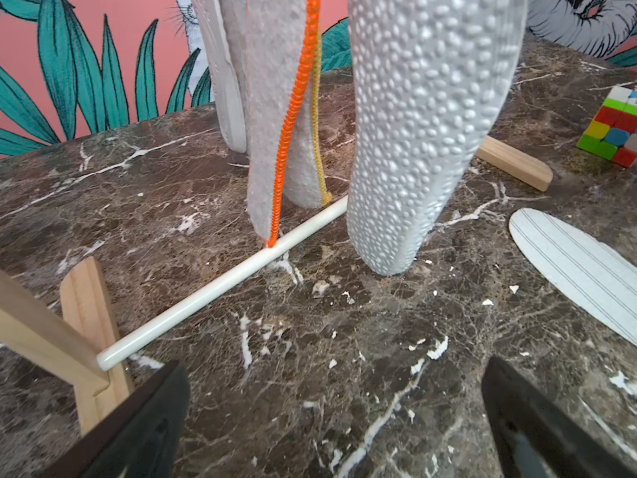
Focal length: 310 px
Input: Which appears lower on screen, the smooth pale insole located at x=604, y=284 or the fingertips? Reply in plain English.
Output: In the 2D image, the fingertips appear lower than the smooth pale insole located at x=604, y=284.
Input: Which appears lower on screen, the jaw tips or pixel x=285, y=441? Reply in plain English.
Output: In the camera image, pixel x=285, y=441 appears lower than the jaw tips.
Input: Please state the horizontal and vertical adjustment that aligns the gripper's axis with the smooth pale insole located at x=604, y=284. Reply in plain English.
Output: It's 8.9in right and 3.5in down in the gripper's frame.
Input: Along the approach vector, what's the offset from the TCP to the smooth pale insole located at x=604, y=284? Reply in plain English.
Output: I'd say 5.4in.
